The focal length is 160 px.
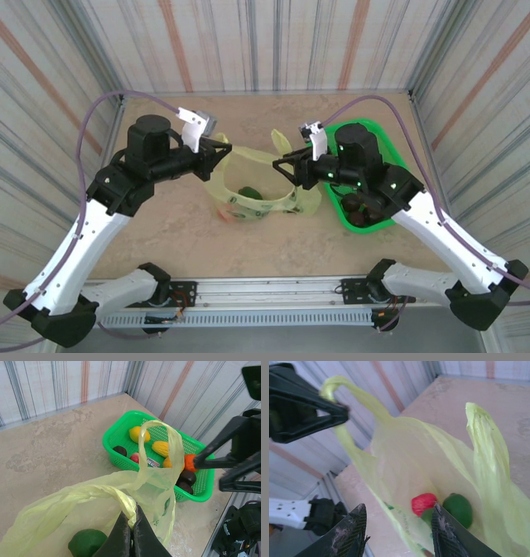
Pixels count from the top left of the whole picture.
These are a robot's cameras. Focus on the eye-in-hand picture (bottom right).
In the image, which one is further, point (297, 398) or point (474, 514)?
point (474, 514)

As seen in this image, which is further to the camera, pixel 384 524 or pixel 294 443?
pixel 294 443

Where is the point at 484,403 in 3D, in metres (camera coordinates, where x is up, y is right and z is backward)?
(0.194, 0.303, -0.562)

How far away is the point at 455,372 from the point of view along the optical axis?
2.468 feet

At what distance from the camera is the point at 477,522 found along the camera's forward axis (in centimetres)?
35.7

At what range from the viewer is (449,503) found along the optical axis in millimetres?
362

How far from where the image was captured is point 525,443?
0.417 metres

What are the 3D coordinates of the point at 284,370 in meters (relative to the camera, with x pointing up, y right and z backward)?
(0.084, -0.109, -0.153)

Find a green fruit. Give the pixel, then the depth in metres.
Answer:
(457, 509), 0.348 metres

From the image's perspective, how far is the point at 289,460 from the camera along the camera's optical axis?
65.3 centimetres

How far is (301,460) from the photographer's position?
680 millimetres

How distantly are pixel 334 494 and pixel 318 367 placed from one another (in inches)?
18.91

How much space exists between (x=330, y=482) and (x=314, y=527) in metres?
0.311

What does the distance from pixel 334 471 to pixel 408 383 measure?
0.570 m

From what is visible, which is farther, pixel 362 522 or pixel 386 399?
pixel 386 399

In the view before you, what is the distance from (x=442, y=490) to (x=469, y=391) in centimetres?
43.6

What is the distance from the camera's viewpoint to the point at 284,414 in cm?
16.4

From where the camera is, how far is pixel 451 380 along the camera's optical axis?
28.82 inches

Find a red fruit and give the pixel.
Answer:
[423,503]
